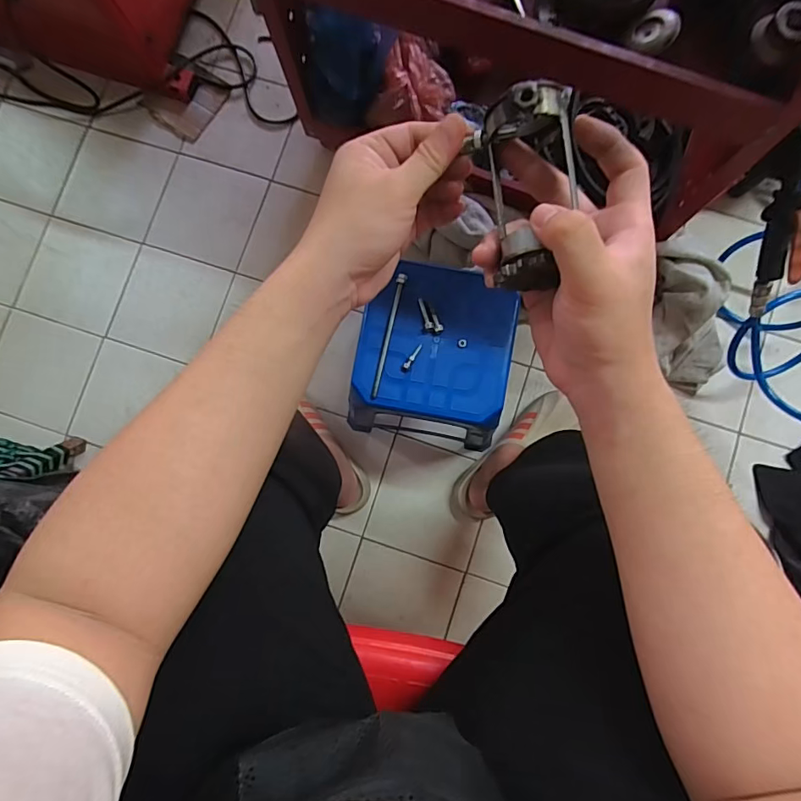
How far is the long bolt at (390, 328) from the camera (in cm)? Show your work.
Opposite edges: (402, 273), (371, 398)
True size ≈ 17.8 cm
Size in pixels = √((402 - 371)² + (398 - 273)²) = 129 px
Focal length ≈ 480 px
Depth = focal length × true size / size in pixels = 480 × 17.8 / 129 = 66.2 cm
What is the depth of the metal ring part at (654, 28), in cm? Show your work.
Opposite edges: (672, 9), (639, 52)
True size ≈ 6.3 cm
Size in pixels = √((672 - 639)² + (52 - 9)²) = 54 px
Depth = focal length × true size / size in pixels = 480 × 6.3 / 54 = 56.0 cm
